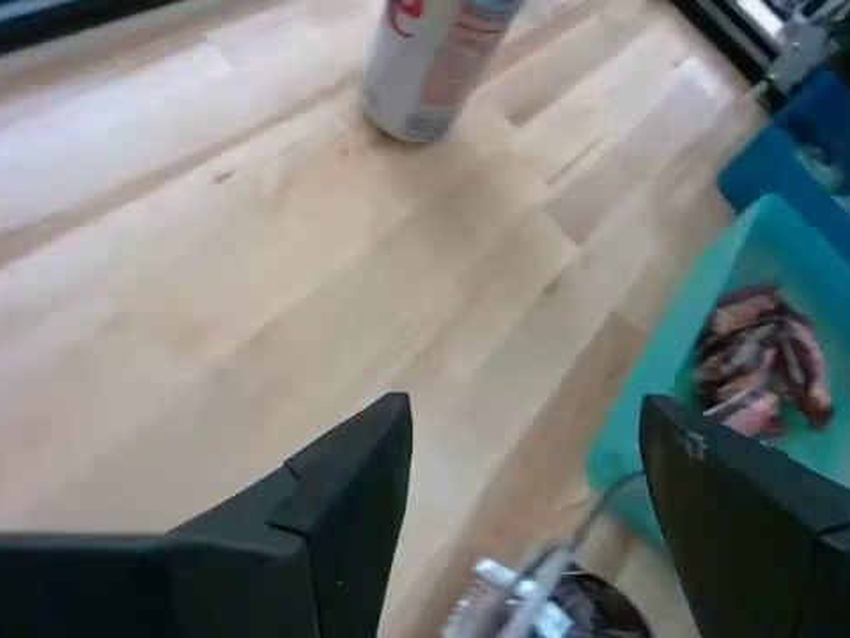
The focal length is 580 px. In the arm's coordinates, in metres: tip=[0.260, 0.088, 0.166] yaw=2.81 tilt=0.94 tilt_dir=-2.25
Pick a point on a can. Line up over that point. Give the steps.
Can: at (438, 36)
Going straight down, the gripper lands at: (333, 549)
Offset right in the image ≈ 0.004 m
Offset up in the image ≈ 0.236 m
Image right, in the arm's axes = (cos(yaw), sin(yaw)) = (cos(2.81), sin(2.81)) = (-0.946, 0.326)
Image up, in the arm's axes = (-sin(yaw), cos(yaw)) = (-0.326, -0.946)
Move = offset right * image right + offset up * image up = 0.004 * (-0.946, 0.326) + 0.236 * (-0.326, -0.946) = (-0.081, -0.222) m
Goal = tip + move = (0.260, 0.088) + (-0.081, -0.222) = (0.179, -0.134) m
Length of the move = sqrt((-0.081)^2 + (-0.222)^2) = 0.236 m
Lined up already (within 0.02 m)? 0.236 >= 0.02, so no
